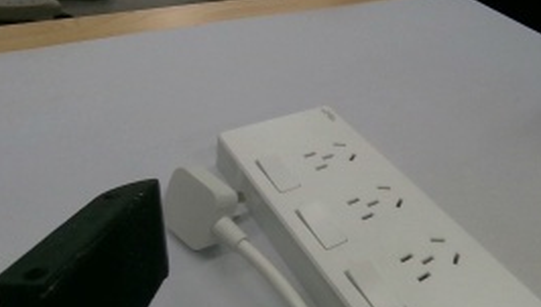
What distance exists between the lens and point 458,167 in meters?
0.31

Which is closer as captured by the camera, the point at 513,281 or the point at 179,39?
the point at 513,281

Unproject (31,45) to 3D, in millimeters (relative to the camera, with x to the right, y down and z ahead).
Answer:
(-213, -96, 421)

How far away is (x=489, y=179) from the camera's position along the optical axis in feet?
0.98

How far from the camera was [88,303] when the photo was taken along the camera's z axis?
0.237 feet

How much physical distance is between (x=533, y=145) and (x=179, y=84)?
0.29m

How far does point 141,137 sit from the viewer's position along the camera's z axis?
30.8cm

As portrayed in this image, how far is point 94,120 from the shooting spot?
0.32m

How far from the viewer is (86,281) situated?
7.2cm

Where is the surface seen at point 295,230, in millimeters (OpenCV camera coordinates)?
(13, 39, 220)

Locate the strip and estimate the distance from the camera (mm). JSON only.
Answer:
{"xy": [391, 253], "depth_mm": 214}

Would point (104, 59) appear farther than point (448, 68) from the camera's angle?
No

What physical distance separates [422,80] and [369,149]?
0.16m

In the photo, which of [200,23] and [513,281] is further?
[200,23]

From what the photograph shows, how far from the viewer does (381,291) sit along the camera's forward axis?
0.20 meters

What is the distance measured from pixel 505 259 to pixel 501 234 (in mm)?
20

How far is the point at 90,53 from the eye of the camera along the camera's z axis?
38.7 cm

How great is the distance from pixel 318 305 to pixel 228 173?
99 mm
